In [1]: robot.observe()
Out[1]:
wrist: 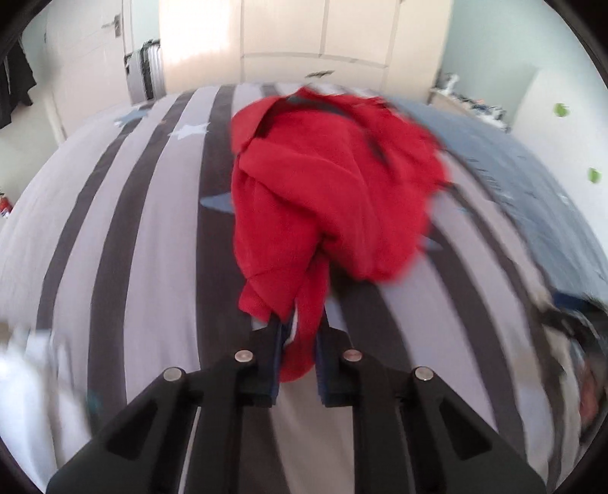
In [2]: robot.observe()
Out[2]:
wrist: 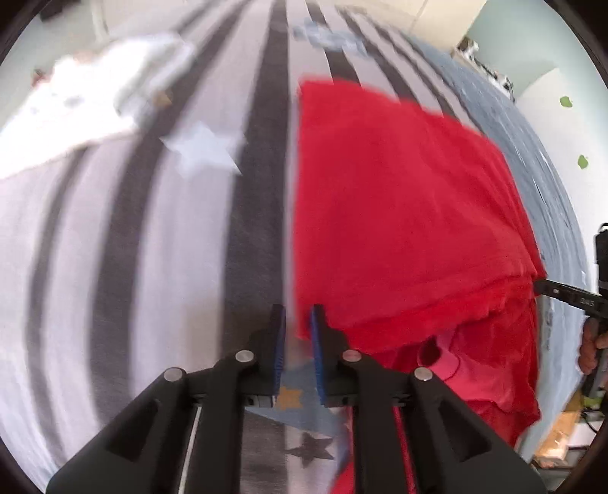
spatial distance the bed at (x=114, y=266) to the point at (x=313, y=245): 14.0 centimeters.
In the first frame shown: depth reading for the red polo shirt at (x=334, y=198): 11.7 centimeters.
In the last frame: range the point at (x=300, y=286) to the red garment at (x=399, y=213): 8.8 centimeters.
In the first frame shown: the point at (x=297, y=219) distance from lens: 11.6 centimeters.
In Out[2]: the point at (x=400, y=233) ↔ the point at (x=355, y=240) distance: 3.4 centimeters.
